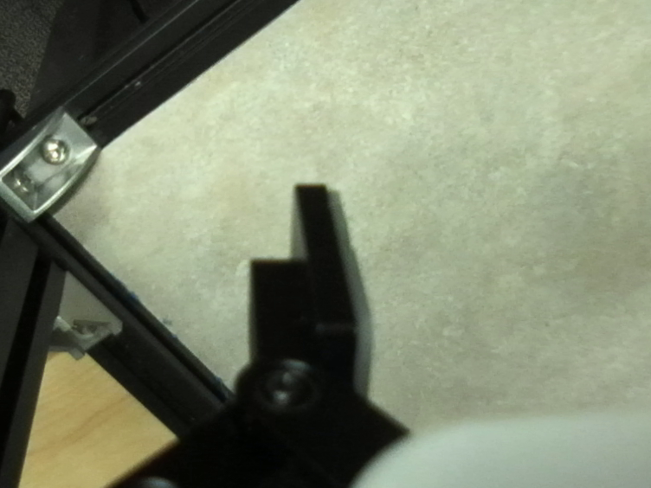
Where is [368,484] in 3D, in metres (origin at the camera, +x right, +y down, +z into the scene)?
(0.003, 0.021, 0.081)

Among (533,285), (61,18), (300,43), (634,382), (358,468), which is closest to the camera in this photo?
(358,468)

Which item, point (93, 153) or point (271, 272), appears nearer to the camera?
point (271, 272)

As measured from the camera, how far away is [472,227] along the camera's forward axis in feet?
1.115

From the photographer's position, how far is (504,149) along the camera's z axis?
1.066 ft

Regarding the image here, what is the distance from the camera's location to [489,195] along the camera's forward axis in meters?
0.334

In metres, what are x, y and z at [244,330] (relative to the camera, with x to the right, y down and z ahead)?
(-0.031, 0.033, 0.348)

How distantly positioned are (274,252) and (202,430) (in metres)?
0.224

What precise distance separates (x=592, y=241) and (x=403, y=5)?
0.387 feet

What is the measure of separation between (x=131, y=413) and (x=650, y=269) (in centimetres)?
20.4

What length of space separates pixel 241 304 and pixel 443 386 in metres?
0.090

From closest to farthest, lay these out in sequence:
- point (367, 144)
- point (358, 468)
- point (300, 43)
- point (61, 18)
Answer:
1. point (358, 468)
2. point (300, 43)
3. point (367, 144)
4. point (61, 18)

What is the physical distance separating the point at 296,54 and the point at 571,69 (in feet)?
0.301

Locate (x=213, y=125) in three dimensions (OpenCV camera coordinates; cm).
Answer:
(-3.7, -3.9, 30.3)

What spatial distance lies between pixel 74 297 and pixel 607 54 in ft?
0.632

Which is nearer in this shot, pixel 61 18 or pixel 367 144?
pixel 367 144

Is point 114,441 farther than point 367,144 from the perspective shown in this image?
Yes

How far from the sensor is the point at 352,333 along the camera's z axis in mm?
113

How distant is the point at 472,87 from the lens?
311 mm

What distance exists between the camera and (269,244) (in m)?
0.330

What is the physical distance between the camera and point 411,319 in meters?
0.356

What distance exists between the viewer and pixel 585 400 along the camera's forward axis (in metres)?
0.390

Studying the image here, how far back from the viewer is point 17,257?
10.96 inches
